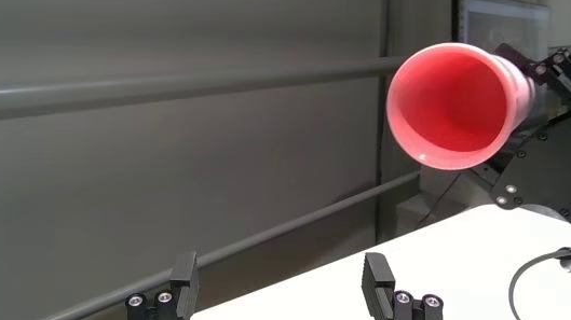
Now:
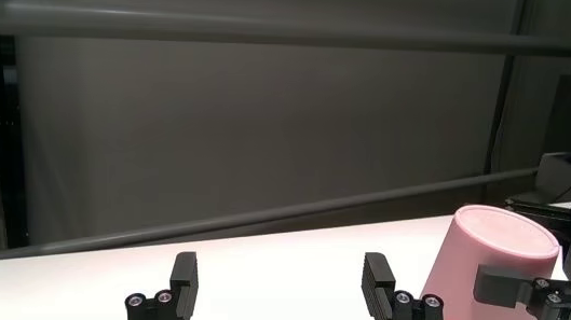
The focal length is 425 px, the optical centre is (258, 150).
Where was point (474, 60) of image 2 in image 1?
[352, 81]
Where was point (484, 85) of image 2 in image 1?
[364, 102]
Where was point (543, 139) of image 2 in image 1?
hidden
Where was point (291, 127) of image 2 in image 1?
[189, 172]
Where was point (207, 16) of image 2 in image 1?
[78, 84]
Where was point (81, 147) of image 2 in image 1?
out of view
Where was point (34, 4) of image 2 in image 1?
out of view
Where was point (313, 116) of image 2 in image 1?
[209, 158]
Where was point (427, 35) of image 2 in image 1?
[307, 70]
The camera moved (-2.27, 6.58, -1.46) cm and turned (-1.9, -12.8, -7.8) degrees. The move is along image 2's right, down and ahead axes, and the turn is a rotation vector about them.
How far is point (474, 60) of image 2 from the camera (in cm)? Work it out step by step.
Match in image 1: (352, 81)
Lens distortion: small
With the camera's turn undone = (352, 81) rotated by (1.9, 12.8, 7.8) degrees = (470, 82)
Parallax in y = 82 − 60 = 22 px
Pixels from centre = 82 − 150 = -68 px
Depth = (focal length × move down − pixels from centre × move ahead) ÷ parallax = (425 × 6.58 − (-68) × (-1.46)) ÷ 22 = (2796.5 − 99.28) ÷ 22 = 2697.22 ÷ 22 = 122.6 cm
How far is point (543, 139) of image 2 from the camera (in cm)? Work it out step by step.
Match in image 1: hidden, so can't triangulate
Depth ≈ 140.1 cm
